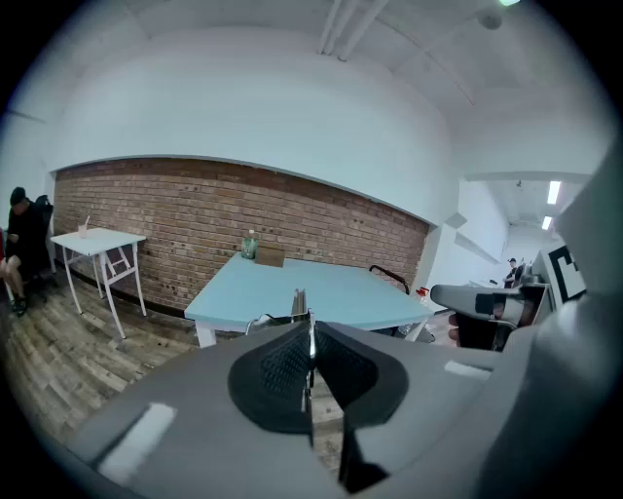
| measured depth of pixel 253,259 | 98 cm. |
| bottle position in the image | 249,245 |
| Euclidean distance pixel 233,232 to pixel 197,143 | 71 cm. |
